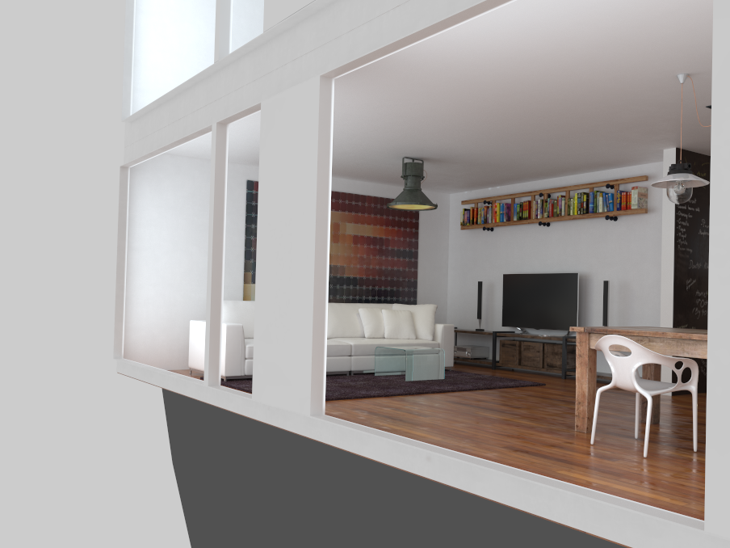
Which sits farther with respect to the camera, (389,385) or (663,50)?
(389,385)

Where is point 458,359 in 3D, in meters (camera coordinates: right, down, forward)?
(1.31, 1.20, 10.04)

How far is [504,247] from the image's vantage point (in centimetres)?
989

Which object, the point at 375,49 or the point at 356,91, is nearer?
the point at 375,49

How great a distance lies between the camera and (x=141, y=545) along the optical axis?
26.7 feet

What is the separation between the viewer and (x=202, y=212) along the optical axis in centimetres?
856

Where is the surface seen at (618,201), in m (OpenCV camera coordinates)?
(2.91, -0.83, 8.24)

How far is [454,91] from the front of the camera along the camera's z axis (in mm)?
5549

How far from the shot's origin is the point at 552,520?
295cm

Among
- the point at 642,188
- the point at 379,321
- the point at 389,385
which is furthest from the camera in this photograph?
the point at 379,321

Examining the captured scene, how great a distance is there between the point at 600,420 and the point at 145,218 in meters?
5.36

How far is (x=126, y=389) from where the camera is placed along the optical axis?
30.0 feet

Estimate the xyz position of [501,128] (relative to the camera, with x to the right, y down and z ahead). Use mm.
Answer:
(1276, -1351, 6696)

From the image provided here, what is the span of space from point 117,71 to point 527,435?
718 cm

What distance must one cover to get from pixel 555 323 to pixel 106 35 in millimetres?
6666

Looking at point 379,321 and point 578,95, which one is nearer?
point 578,95

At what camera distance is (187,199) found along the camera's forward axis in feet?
27.8

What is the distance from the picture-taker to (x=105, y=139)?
30.8 ft

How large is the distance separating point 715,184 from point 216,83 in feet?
14.9

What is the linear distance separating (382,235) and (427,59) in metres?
5.35

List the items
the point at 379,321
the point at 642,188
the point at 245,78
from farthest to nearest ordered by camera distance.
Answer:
the point at 379,321, the point at 642,188, the point at 245,78

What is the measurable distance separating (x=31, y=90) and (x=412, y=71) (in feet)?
18.3

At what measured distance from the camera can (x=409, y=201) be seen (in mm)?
7886
